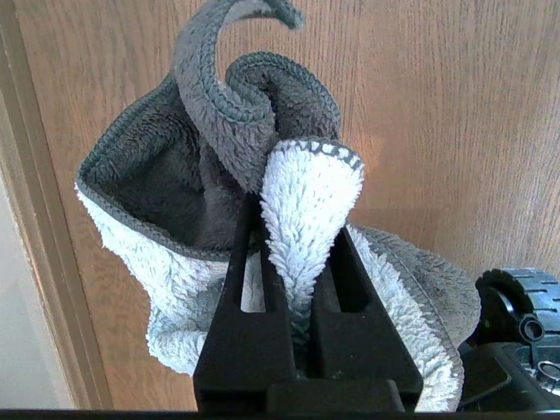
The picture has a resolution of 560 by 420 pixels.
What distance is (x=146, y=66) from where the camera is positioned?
42.4 centimetres

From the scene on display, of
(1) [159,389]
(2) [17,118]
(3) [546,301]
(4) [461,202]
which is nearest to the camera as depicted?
(2) [17,118]

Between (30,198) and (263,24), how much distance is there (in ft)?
1.071

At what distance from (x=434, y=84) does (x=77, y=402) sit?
0.647 meters

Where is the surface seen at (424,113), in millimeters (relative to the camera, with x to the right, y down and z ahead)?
(172, -116, 470)

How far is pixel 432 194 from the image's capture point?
1.690 ft

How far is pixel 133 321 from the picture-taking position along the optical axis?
56.6cm

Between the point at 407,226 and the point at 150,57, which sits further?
the point at 407,226

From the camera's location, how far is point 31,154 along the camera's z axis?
41.6 cm

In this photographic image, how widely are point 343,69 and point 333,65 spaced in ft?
0.042

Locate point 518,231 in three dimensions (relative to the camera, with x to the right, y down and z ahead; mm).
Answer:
(328, 30, 544)

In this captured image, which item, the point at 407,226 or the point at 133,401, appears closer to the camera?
the point at 407,226

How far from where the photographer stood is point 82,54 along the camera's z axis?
413 mm

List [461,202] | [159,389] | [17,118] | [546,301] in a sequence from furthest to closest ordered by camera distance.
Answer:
[159,389] > [461,202] > [546,301] > [17,118]

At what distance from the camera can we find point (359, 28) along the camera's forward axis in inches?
16.81

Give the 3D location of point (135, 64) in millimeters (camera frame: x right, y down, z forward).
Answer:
(-164, -165, 422)

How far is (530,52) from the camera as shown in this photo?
0.450 metres

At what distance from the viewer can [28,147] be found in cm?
40.9

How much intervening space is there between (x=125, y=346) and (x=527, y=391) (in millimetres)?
525

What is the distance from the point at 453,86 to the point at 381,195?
0.153 m

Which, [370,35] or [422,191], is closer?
[370,35]

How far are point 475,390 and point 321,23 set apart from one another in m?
0.400

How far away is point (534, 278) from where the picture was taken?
1.599 ft
